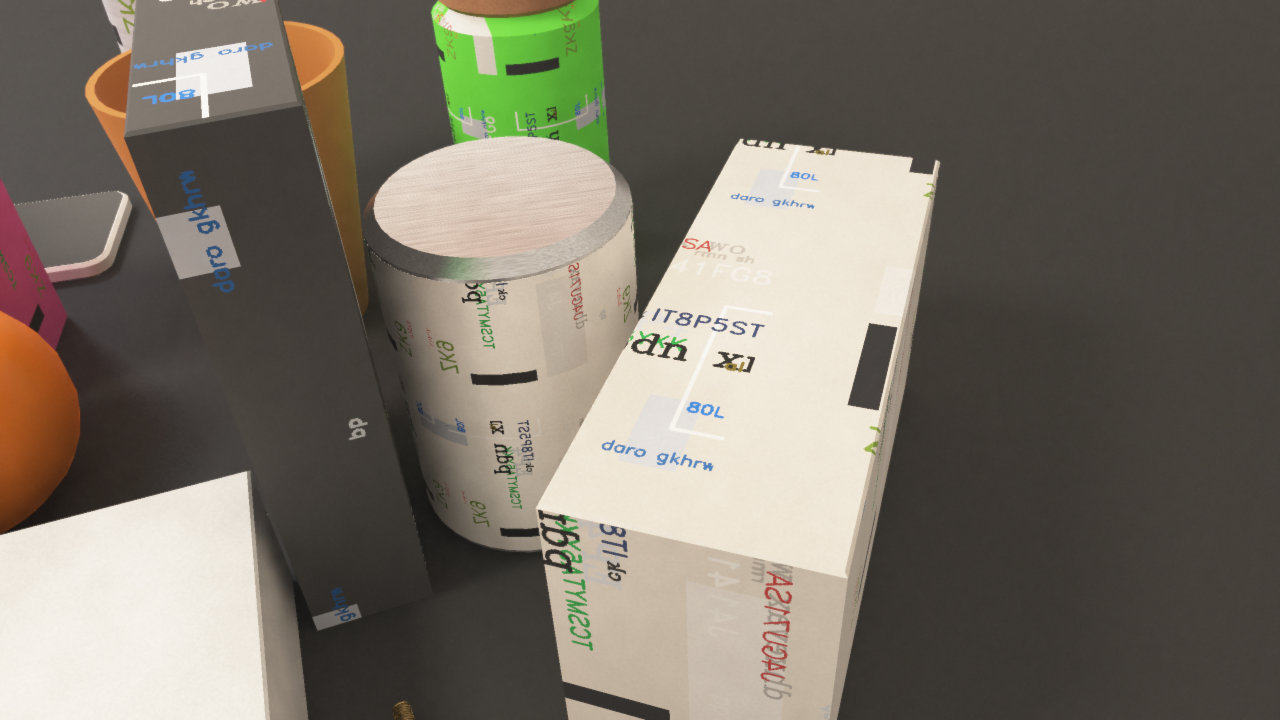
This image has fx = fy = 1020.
(1) Estimate the camera's range to the can at x=501, y=316. No need to be exact.
Solution: About 0.26 m from the camera.
(2) what's the real distance the can at x=501, y=316 to the box at x=743, y=448
No need to be exact.
Solution: It comes to 0.08 m.
(3) Depth to the spot at pixel x=773, y=622, please. No need to be exact.
Solution: Close to 0.21 m.
